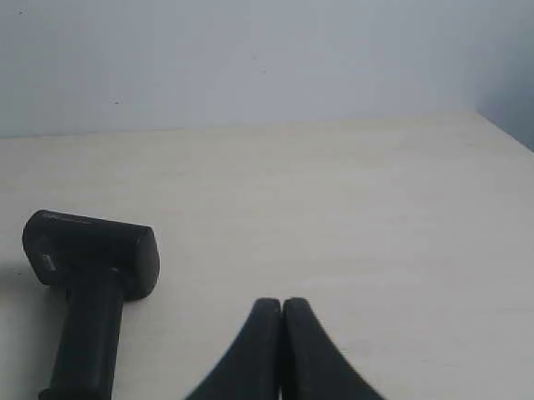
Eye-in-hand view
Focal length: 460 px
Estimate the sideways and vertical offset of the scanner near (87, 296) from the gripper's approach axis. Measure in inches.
left 5.3 and down 4.0
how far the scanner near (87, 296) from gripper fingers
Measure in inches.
9.8
